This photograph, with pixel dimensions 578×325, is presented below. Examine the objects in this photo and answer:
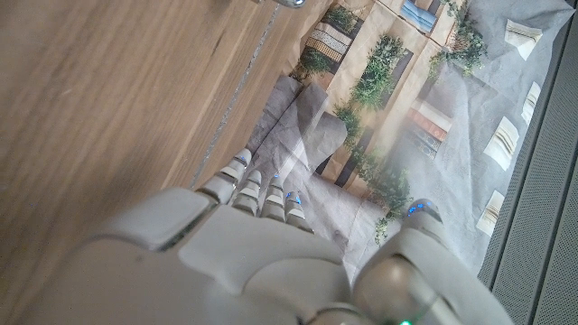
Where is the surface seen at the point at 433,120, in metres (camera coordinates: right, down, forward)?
(0.447, -0.144, 0.642)

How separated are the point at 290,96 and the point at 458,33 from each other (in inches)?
23.17

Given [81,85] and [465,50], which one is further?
[465,50]

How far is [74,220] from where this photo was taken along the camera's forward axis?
0.478ft

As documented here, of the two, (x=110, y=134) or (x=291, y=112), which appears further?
(x=291, y=112)

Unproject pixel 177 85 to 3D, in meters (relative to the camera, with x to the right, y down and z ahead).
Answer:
(-0.108, -0.073, 0.190)

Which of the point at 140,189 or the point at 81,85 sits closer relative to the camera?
the point at 81,85

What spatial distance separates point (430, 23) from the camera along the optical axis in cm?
66.2

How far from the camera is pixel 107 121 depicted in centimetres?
13.8

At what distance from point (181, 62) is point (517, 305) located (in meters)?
1.779

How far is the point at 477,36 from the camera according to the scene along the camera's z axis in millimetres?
667

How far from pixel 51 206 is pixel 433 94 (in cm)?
82.8

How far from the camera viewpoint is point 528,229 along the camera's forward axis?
119.1 cm

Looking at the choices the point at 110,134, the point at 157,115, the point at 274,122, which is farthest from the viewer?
the point at 274,122

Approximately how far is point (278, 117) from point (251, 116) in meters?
0.130

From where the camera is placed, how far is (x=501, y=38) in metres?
0.674

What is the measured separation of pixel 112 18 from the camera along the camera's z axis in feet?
0.374

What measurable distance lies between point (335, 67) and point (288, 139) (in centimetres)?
25.0

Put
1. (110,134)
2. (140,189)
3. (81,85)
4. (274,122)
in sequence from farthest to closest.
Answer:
1. (274,122)
2. (140,189)
3. (110,134)
4. (81,85)

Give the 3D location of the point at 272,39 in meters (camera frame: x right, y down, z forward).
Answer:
(-0.039, -0.237, 0.398)

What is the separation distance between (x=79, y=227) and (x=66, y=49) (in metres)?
0.120

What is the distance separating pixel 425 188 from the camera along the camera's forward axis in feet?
2.076

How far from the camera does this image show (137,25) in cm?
12.9
